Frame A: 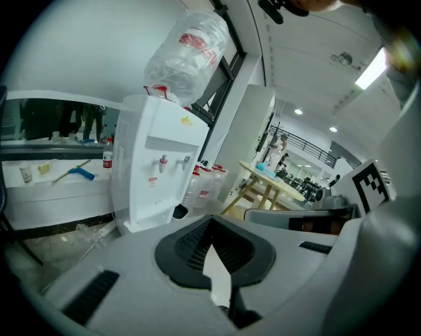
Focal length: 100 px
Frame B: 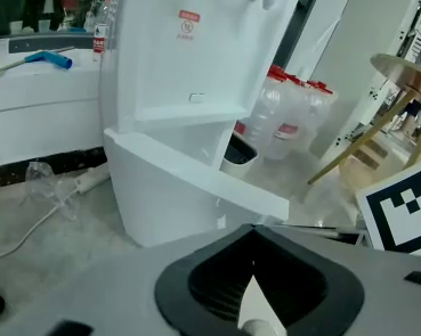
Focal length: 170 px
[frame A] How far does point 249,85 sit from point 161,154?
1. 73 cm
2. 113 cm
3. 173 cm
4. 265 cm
3. 173 cm
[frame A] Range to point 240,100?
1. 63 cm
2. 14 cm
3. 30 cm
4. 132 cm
4. 132 cm
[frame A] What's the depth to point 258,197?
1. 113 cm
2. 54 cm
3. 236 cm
1. 113 cm
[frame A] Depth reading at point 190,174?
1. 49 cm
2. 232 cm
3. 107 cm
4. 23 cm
1. 49 cm
